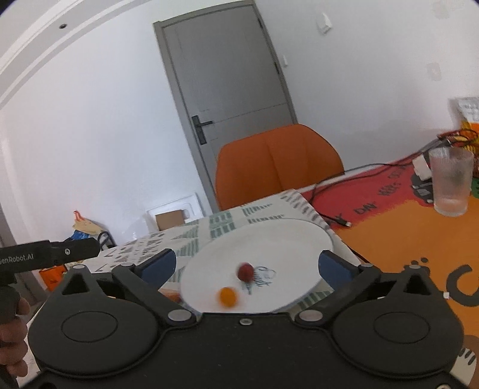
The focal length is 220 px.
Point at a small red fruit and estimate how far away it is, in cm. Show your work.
Position in the image: (246, 271)
Edges: (245, 262), (245, 283)
Size in the image = 283 - 262 = 21 px
True size ≈ 2.9 cm
Depth = focal length · true size / size in the image = 220 · 2.9 / 21 = 30.4 cm
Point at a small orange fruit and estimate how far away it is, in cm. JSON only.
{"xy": [228, 297], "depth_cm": 24.8}
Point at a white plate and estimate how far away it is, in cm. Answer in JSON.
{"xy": [269, 239], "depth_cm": 34.7}
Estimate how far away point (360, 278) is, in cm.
7.4
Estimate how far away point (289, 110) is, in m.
1.693
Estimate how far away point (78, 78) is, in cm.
136.5
